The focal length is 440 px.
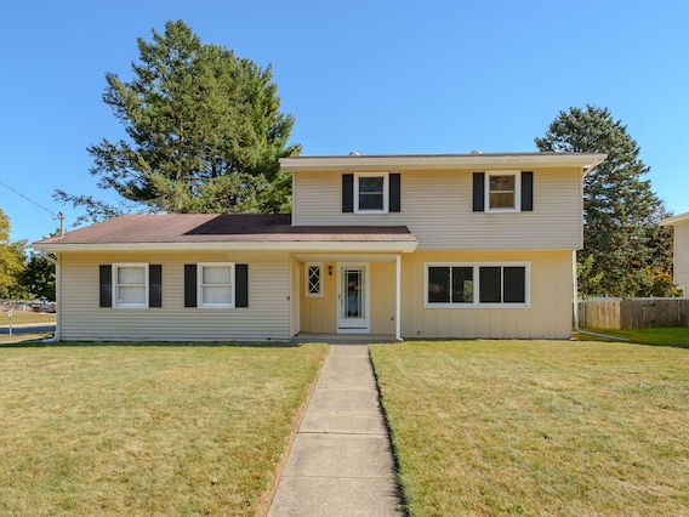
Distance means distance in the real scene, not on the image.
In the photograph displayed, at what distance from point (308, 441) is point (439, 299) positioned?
9463mm

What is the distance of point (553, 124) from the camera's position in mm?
34222

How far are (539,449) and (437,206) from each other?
9.69m

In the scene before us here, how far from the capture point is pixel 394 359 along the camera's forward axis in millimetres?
9035

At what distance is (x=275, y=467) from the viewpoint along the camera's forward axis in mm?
3712

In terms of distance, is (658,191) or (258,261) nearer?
(258,261)

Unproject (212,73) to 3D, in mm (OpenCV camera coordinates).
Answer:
(-7918, -11114, 26324)

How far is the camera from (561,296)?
524 inches

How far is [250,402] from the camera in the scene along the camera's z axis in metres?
5.61

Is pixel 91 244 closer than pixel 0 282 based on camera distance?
Yes

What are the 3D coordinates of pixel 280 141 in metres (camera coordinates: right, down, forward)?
(-4.44, -8.13, 30.59)

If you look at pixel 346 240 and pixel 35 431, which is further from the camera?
pixel 346 240

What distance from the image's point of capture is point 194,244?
11637mm

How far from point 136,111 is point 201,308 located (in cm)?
1660

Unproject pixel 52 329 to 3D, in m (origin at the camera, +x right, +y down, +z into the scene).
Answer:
(-13.93, 3.39, 20.63)

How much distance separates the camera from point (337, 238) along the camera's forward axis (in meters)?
11.6

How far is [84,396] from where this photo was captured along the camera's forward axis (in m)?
5.91

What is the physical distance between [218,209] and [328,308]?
1346cm

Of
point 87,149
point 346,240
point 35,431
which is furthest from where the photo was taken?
point 87,149

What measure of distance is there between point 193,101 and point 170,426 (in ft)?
77.8

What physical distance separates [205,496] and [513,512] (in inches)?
84.7

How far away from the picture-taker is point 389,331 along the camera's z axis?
13.6 meters

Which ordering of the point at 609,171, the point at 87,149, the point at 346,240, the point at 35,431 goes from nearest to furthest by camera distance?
the point at 35,431, the point at 346,240, the point at 87,149, the point at 609,171
